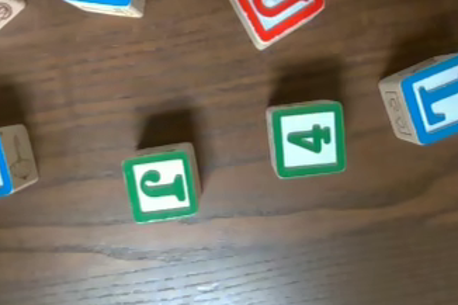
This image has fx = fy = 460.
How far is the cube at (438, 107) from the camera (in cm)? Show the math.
True size ≈ 3.3 cm
Opposite edges: (422, 62), (448, 136)
Apparent size = √((448 - 422)² + (136 - 62)²) = 78 px
Distance = focal length · true size / apparent size = 460 · 3.3 / 78 = 19.5 cm
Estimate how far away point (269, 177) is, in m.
0.231
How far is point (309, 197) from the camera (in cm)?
23.3
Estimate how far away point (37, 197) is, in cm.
24.1
